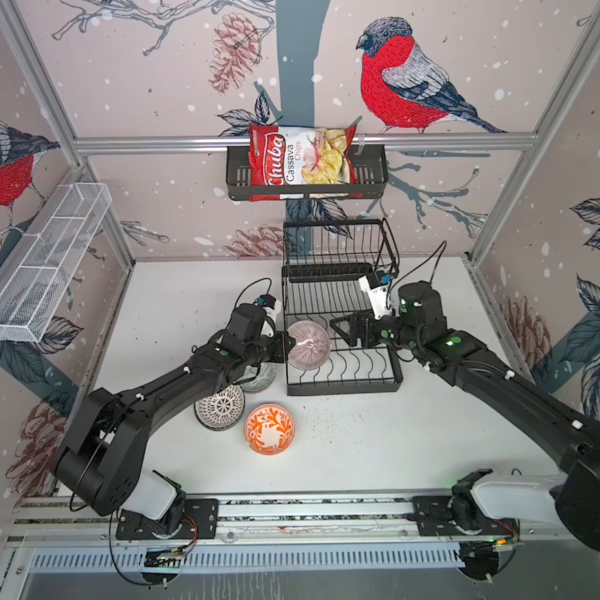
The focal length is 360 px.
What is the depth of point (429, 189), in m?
1.087
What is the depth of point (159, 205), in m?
1.111
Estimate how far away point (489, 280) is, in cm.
122.0
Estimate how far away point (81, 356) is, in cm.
101.3
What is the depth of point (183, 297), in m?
1.147
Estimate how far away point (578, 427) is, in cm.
44.5
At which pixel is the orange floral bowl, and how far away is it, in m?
(269, 430), 0.861 m
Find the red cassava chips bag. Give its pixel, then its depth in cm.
(279, 156), 88.3 cm
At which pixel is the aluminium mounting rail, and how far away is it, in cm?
(29, 521), 75.8 cm
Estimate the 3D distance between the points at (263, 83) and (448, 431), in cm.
94.9
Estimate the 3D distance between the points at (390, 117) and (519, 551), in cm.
99.3
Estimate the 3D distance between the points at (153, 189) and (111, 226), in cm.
19.5
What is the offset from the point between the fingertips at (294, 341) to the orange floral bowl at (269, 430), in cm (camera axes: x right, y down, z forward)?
-5.8, 20.9, -0.9
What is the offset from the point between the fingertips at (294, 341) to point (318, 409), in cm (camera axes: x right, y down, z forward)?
6.0, 17.1, 2.9
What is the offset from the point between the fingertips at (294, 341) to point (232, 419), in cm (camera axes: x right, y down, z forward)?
-14.2, 17.2, -3.9
